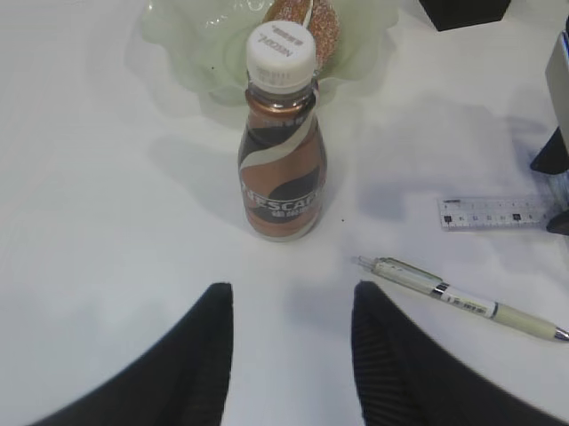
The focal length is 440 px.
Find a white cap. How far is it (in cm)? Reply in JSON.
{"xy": [281, 46], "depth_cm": 19.6}
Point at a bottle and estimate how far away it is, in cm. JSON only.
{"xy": [281, 151], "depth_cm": 23.7}
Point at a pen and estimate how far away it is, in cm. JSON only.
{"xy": [388, 268], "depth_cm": 31.0}
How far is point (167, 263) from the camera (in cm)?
32.0
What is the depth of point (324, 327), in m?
0.297
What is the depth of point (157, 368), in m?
0.077
